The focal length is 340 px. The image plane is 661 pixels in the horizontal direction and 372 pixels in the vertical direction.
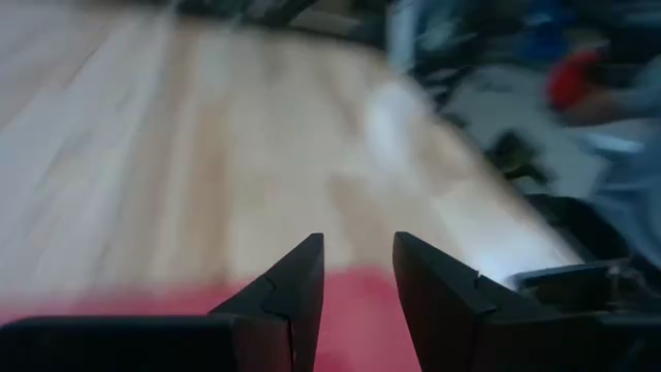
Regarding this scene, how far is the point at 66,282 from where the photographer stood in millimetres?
188

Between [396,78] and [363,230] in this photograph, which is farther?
[396,78]

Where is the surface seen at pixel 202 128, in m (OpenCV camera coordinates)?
(-0.129, -0.061, 0.333)

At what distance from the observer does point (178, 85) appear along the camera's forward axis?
38.4 cm

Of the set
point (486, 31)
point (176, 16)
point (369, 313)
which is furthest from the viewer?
point (486, 31)

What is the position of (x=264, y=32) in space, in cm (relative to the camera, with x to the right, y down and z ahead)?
(-12.3, -28.6, 60.6)

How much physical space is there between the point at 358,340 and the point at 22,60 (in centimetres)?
42.4

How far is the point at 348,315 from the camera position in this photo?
21.9 cm

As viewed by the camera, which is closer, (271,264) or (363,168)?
(271,264)

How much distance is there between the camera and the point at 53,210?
220mm

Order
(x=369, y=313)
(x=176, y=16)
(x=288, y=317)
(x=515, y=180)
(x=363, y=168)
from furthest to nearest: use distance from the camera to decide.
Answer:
(x=176, y=16)
(x=515, y=180)
(x=363, y=168)
(x=369, y=313)
(x=288, y=317)

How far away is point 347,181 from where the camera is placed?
0.331 meters

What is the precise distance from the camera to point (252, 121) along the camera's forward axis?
0.367m

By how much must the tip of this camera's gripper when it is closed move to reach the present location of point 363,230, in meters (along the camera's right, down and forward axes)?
(0.016, 0.016, 0.175)

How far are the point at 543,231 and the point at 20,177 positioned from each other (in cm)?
46.7

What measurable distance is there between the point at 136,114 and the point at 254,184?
0.143 metres

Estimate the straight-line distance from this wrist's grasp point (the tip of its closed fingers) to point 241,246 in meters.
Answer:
0.152

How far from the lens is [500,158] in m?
0.418

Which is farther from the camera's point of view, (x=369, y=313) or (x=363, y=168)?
(x=363, y=168)

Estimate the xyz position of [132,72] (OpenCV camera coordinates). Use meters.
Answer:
(-0.228, -0.133, 0.378)

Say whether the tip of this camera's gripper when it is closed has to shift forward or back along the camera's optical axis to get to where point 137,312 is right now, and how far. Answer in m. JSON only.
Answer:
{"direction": "forward", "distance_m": 0.077}

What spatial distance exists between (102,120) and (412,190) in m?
0.304

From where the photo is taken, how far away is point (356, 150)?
380 mm

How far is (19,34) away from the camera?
37.5 centimetres

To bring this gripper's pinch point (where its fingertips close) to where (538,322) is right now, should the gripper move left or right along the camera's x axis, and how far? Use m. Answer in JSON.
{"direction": "right", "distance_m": 0.017}

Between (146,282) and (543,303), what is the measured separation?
0.858 ft

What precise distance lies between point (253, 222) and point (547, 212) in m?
0.327
